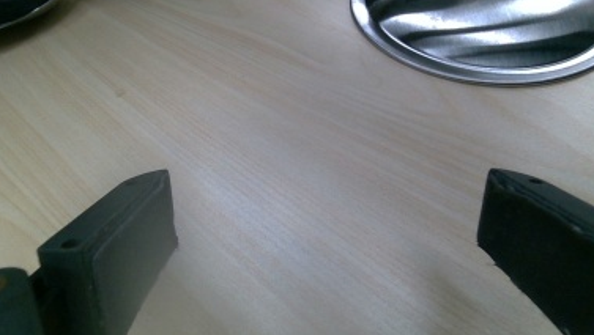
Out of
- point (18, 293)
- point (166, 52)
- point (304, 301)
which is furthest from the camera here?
point (166, 52)

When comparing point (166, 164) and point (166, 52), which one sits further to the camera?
point (166, 52)

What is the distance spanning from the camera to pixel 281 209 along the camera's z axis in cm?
13.7

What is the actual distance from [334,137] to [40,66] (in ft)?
0.613

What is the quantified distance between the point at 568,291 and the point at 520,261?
13 millimetres

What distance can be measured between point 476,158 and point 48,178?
0.627 ft

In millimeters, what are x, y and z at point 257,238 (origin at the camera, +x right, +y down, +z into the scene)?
(-15, 27, 132)

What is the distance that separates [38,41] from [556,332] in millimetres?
306

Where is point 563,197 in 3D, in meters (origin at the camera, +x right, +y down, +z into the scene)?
(0.058, 0.007, 0.075)

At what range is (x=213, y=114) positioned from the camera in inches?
6.66

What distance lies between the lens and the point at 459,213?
0.130 m

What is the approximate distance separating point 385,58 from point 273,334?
0.463ft

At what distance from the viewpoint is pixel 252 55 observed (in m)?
0.191

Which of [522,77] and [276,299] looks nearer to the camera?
[276,299]

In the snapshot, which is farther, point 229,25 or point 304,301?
point 229,25

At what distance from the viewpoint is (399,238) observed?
0.127 m

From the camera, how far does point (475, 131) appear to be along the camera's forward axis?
0.149 metres

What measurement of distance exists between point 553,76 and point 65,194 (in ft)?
0.756

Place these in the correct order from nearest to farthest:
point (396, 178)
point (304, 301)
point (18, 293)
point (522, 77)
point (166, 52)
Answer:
point (18, 293)
point (304, 301)
point (396, 178)
point (522, 77)
point (166, 52)

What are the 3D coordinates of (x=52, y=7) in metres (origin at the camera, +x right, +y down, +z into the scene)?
(-0.173, -0.114, 0.237)

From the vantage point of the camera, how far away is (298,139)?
155 mm

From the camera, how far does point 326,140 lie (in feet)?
0.504

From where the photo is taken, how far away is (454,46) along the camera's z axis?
0.575ft
